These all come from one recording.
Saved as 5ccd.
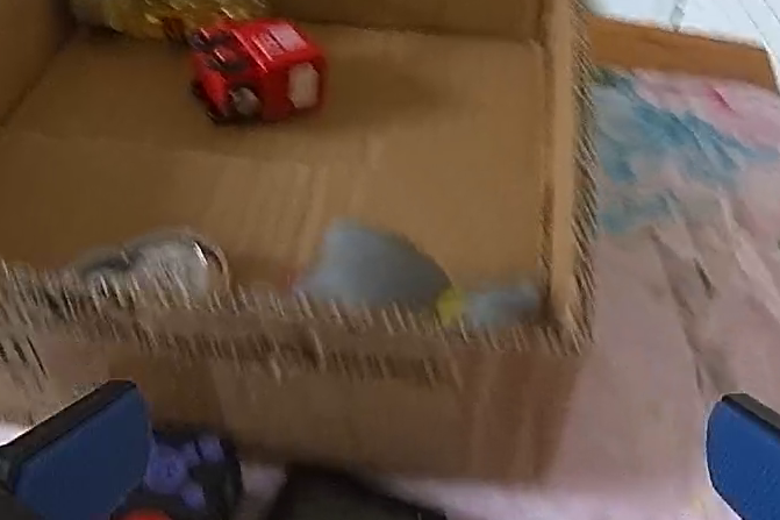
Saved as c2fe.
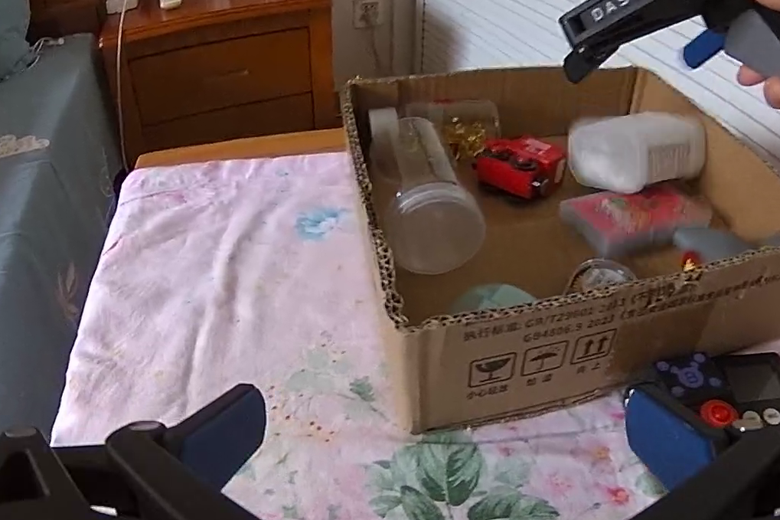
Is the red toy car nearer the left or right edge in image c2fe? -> Right
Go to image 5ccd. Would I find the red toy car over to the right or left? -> Left
